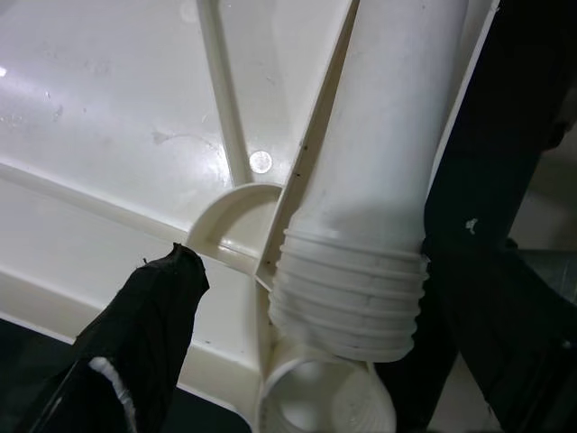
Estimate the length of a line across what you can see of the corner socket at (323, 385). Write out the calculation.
Physical size ≈ 5.1 cm
Edges: (263, 385), (381, 385)
Apparent size = 381 - 263 = 118 px
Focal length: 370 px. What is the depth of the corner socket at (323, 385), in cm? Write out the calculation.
Distance = focal length * physical size / apparent size = 370 * 5.1 / 118 = 16.0 cm
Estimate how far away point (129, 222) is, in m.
0.173
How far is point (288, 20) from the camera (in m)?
0.153
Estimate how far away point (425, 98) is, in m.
0.113
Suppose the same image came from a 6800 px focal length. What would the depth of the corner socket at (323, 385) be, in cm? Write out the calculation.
Distance = focal length * physical size / apparent size = 6800 * 5.1 / 118 = 293.9 cm
